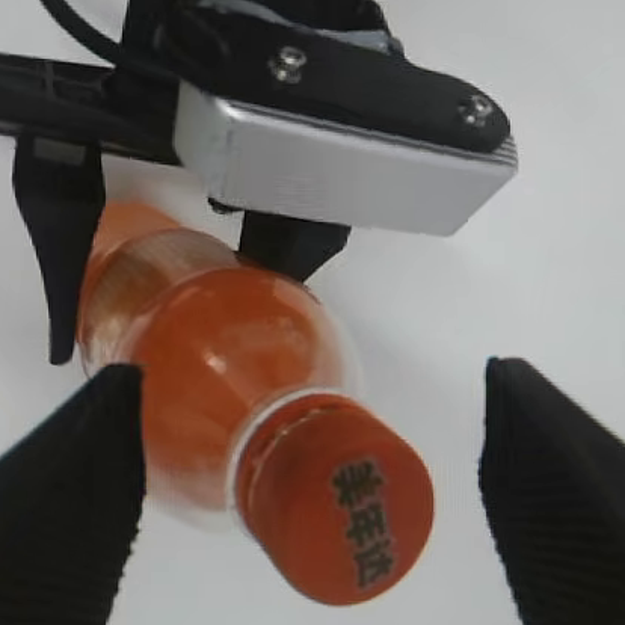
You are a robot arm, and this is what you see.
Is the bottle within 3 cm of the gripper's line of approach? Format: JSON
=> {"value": true}
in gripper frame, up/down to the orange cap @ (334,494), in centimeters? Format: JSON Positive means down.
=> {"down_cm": 0.4}
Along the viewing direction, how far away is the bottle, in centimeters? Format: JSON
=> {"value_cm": 12.4}
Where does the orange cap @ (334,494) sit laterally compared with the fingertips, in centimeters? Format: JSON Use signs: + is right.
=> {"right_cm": 0.2}
